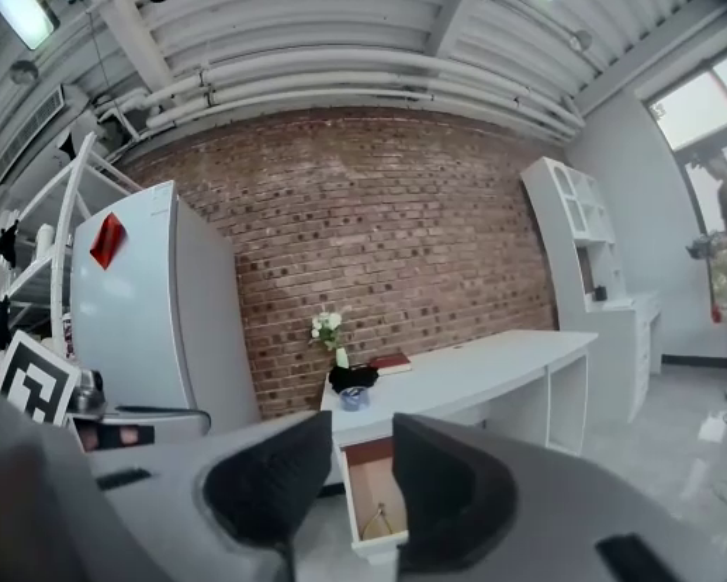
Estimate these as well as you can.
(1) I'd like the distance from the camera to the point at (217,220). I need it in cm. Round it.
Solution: 108
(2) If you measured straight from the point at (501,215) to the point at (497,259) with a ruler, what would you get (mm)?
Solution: 358
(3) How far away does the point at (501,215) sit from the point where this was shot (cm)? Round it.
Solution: 138
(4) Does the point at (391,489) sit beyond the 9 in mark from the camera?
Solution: yes
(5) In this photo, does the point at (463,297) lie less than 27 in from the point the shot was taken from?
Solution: no
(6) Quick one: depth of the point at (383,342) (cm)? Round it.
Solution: 112
